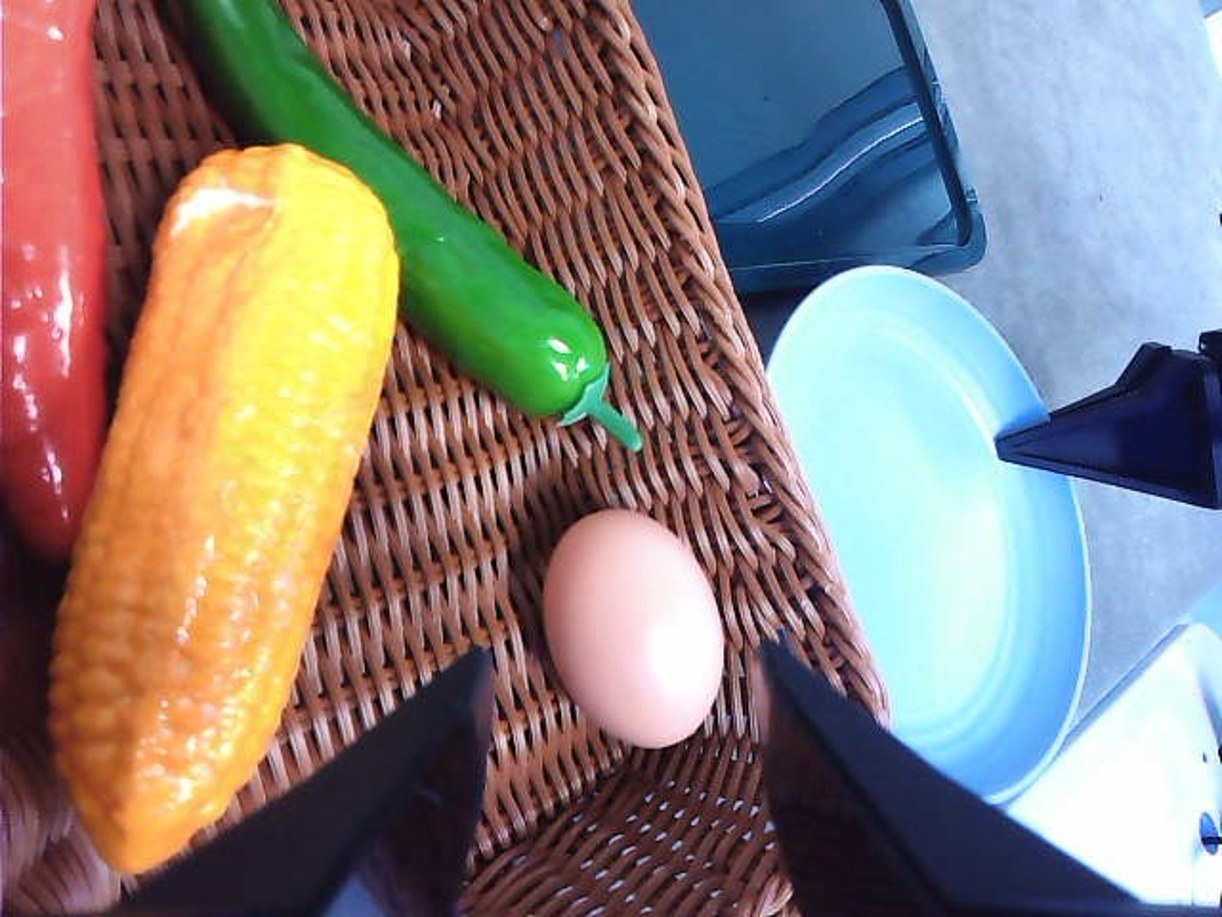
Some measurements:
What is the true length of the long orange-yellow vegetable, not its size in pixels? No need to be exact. 13 cm.
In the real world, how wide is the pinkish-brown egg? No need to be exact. 4 cm.
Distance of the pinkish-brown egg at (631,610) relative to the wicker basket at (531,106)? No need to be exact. 14 cm.
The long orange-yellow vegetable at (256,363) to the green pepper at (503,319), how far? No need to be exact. 7 cm.
